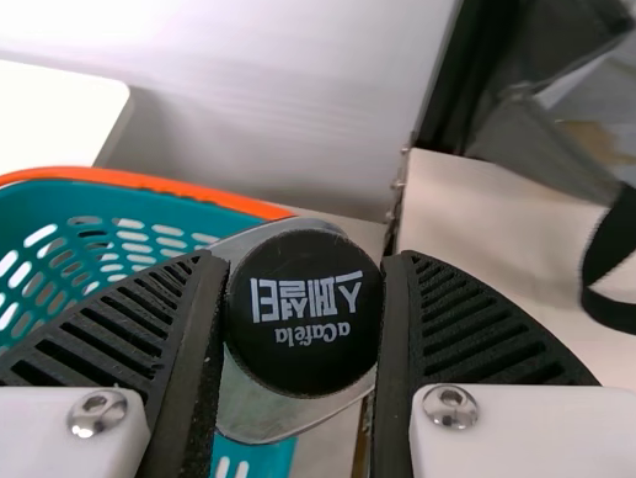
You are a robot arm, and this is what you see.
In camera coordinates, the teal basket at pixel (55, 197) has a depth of 38.1 centimetres.
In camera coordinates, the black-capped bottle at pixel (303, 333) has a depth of 11.2 centimetres.
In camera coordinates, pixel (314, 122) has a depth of 71.4 centimetres.
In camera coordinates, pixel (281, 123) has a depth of 73.0 centimetres.
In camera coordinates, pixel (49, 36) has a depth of 66.2 centimetres.
